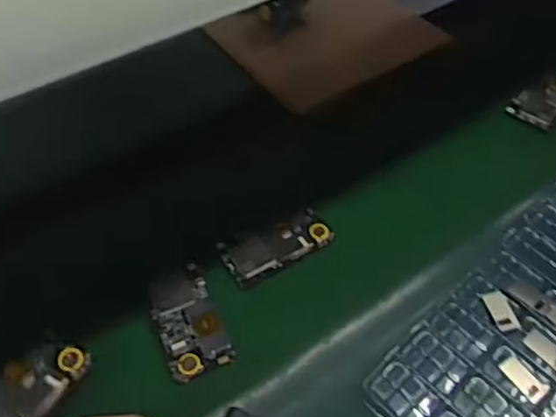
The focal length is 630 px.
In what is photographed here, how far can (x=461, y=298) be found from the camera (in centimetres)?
65.5

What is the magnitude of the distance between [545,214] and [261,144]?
1.112 ft

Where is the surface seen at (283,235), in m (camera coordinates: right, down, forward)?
(0.006, 0.029, 0.706)

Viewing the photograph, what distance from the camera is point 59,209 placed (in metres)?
0.67

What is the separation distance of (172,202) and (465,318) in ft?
1.09

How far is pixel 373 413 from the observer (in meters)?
0.58

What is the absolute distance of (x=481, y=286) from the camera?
2.167 feet

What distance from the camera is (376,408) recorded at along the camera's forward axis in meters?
0.59

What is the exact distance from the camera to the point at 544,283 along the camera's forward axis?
0.67m

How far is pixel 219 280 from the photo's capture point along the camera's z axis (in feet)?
2.20

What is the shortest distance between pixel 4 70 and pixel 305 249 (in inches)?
19.23

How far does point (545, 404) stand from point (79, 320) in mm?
463

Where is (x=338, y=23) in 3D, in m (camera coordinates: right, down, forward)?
(0.089, -0.273, 0.912)

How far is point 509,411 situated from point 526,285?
141 mm

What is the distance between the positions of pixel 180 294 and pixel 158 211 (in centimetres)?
9.5

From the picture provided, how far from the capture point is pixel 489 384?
604 millimetres

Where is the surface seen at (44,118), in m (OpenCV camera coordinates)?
(-0.248, -0.096, 0.670)

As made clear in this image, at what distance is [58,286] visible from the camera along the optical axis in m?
0.66
